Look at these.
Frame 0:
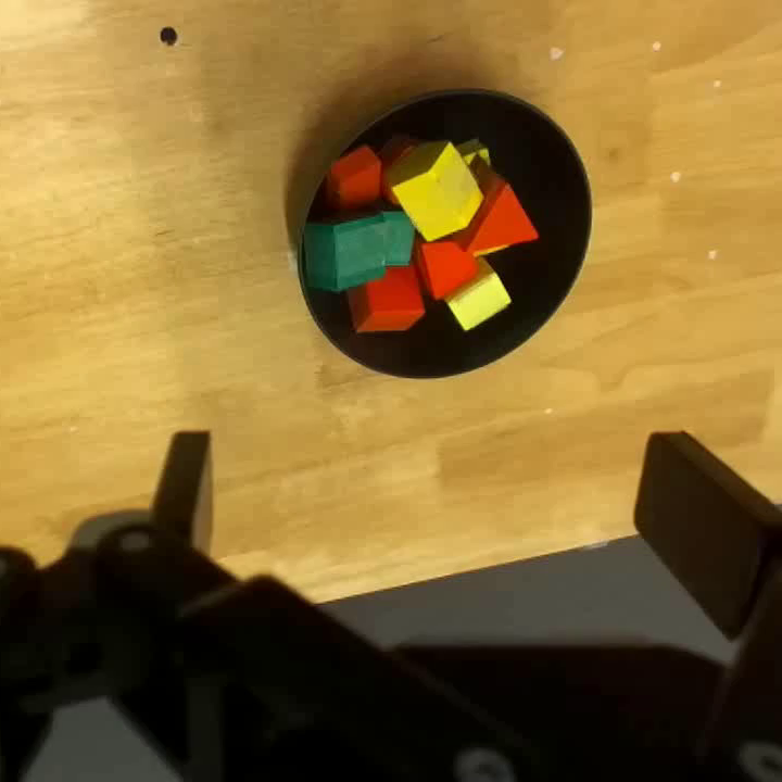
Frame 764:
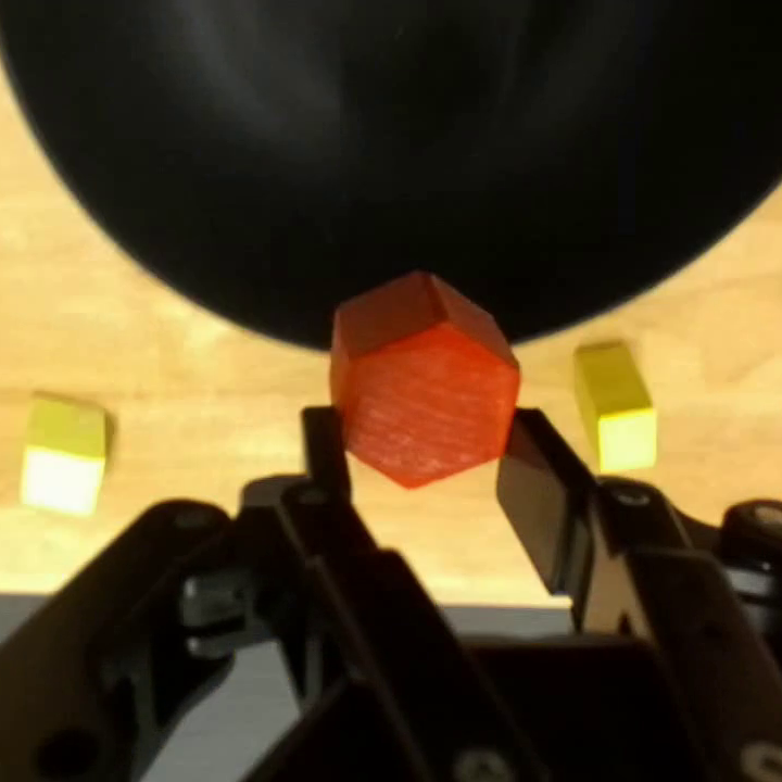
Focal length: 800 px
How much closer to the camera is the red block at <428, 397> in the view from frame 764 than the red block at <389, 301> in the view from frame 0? 0.336 meters
